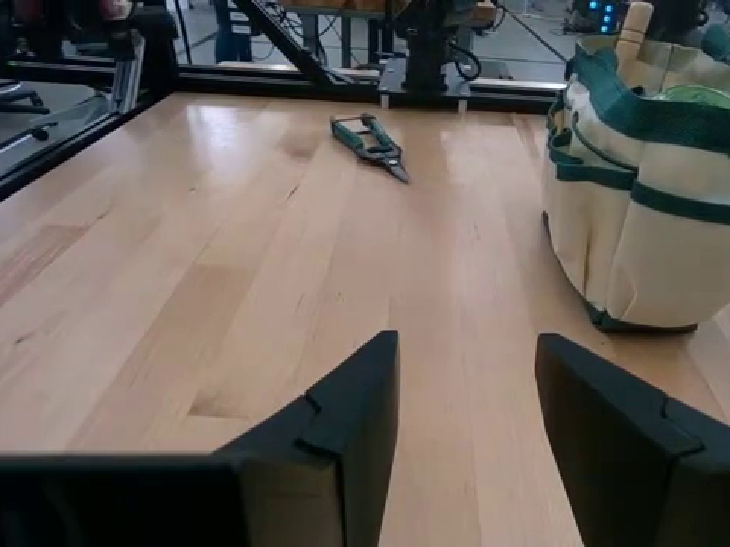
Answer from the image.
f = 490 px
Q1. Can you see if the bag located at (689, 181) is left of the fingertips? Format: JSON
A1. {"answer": false}

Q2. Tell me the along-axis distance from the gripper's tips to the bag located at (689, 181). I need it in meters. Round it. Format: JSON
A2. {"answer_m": 0.15}

